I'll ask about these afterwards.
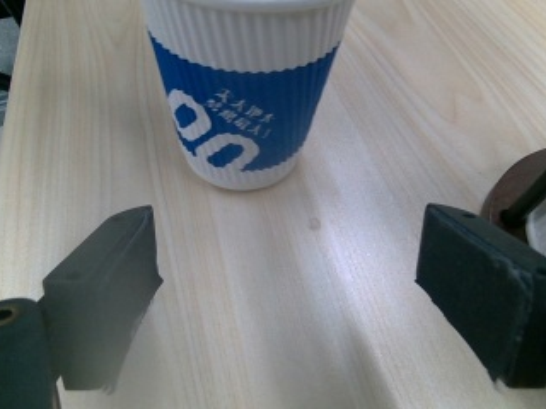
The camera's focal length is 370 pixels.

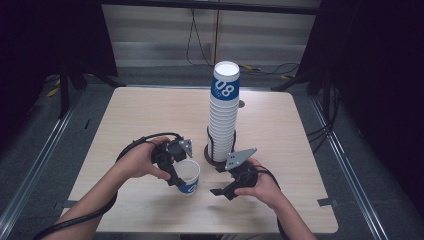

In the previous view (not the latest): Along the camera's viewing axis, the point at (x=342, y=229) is 16.3 cm out.
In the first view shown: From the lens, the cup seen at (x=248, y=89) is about 11.4 cm away.
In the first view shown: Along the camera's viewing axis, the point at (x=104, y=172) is 18.3 cm out.
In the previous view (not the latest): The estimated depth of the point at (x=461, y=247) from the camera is 8.3 cm.
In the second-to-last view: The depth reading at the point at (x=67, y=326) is 6.5 cm.
